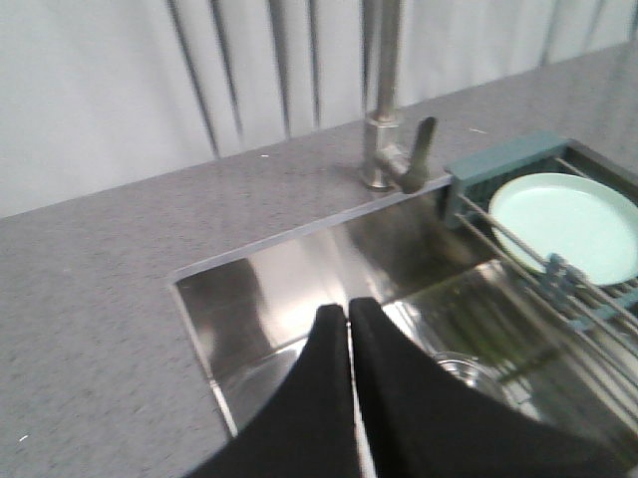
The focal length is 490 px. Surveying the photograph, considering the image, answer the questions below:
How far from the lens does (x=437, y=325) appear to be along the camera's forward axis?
26.50 inches

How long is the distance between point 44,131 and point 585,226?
662mm

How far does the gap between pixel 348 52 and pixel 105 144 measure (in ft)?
1.09

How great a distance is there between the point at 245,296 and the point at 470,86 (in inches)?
20.26

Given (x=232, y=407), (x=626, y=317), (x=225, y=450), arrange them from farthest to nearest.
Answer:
(x=232, y=407)
(x=626, y=317)
(x=225, y=450)

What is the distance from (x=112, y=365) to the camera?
443 millimetres

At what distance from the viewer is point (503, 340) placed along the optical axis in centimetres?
65.1

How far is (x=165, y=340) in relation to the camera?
462 mm

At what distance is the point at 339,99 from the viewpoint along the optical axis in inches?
27.60

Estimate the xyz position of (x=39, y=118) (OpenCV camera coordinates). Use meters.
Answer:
(-0.298, -0.108, 0.542)

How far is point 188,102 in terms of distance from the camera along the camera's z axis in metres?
0.60

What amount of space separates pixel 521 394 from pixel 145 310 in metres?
0.45

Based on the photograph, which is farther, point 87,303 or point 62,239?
point 62,239

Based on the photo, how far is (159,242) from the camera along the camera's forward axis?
559 millimetres

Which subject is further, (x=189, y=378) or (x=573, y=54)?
(x=573, y=54)

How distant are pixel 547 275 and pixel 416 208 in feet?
0.56

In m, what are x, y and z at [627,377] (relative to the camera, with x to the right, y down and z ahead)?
(0.351, 0.179, 0.541)

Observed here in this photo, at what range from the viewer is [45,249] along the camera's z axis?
1.823 feet

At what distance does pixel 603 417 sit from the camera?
0.55m

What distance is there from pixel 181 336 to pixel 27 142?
0.29 meters

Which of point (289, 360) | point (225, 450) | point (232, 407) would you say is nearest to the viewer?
point (225, 450)

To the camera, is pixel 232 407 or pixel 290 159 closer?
pixel 232 407

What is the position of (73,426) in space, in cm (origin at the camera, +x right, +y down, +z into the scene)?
(-19.4, 17.4, 40.3)
